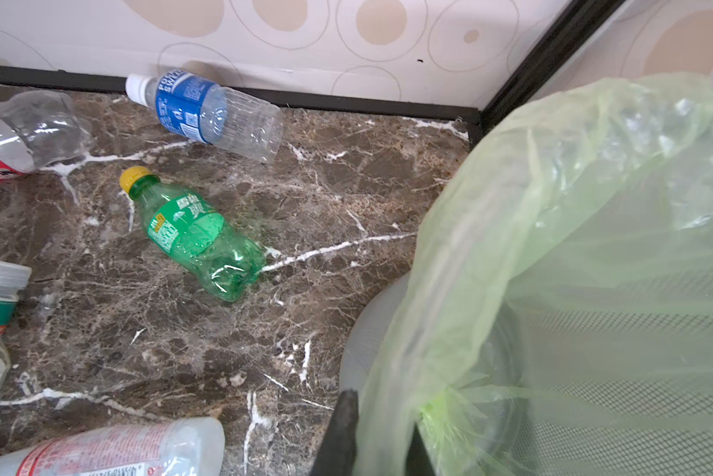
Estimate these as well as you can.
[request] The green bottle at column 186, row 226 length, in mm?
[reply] 165
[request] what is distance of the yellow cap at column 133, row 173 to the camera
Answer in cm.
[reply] 29.8
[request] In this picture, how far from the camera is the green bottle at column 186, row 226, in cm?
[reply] 27.9
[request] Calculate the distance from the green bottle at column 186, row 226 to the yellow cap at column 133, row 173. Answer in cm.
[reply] 8.5
